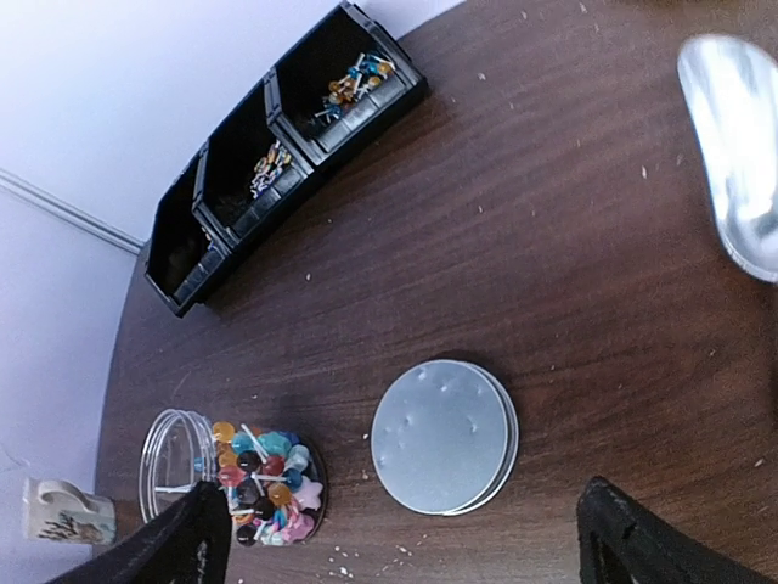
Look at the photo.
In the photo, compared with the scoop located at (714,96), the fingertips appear lower.
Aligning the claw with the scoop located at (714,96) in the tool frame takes 13 cm right and 11 cm up.
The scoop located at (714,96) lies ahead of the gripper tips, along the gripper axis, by 9 cm.
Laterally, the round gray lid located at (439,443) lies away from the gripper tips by 2 cm right.
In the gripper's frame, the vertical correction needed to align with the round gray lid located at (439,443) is 7 cm down.
